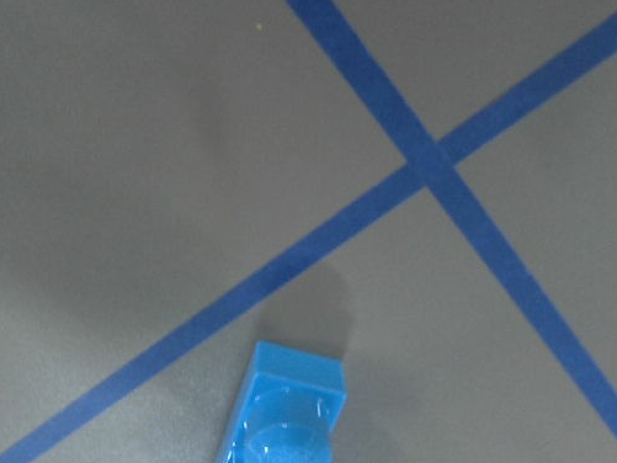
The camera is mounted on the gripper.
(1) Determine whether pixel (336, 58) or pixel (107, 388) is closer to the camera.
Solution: Pixel (336, 58)
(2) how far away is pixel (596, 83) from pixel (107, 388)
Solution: Roughly 19.3cm
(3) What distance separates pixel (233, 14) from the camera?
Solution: Roughly 15.8cm
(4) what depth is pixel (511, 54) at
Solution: Roughly 16.6cm
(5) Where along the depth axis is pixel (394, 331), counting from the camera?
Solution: Roughly 20.6cm
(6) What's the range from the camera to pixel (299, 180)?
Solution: Roughly 18.2cm
